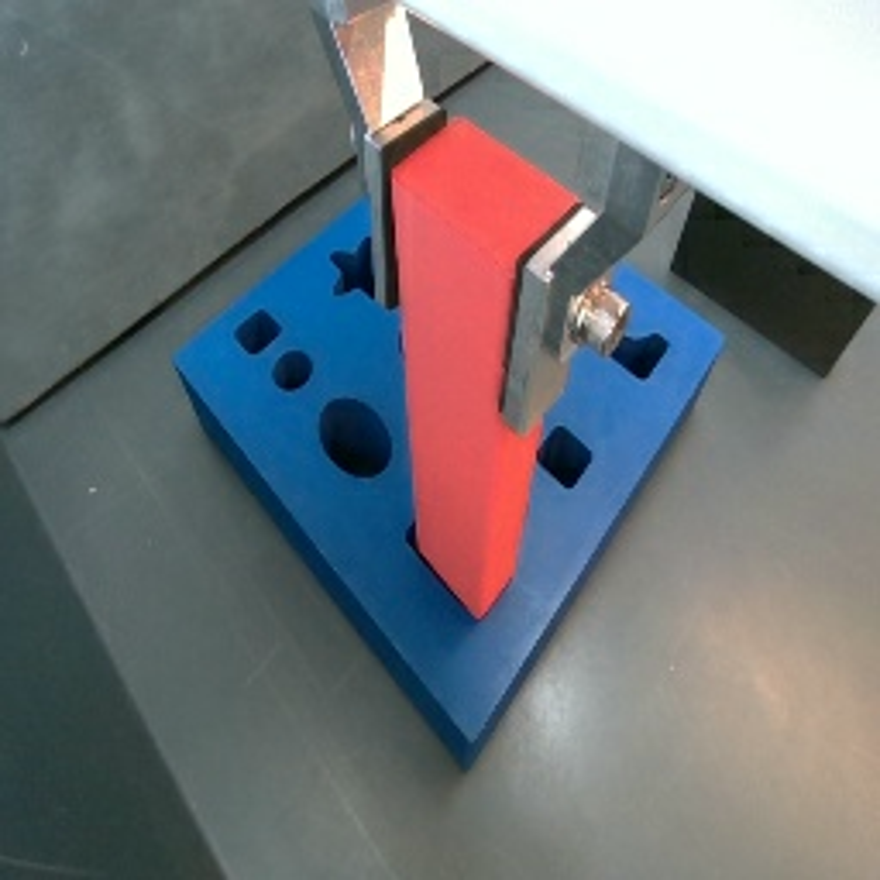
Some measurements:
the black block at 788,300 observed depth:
35.0 centimeters
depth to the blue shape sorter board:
32.0 centimeters
